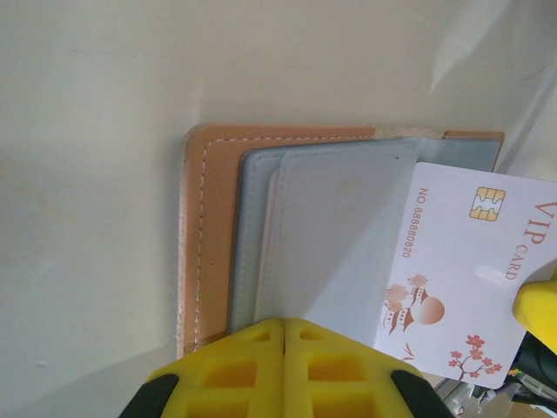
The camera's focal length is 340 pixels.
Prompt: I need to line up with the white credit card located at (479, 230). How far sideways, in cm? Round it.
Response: 6 to the right

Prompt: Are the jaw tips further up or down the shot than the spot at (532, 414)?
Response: up

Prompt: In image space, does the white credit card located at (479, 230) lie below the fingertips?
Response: no

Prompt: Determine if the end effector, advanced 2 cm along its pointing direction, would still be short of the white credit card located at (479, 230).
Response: yes

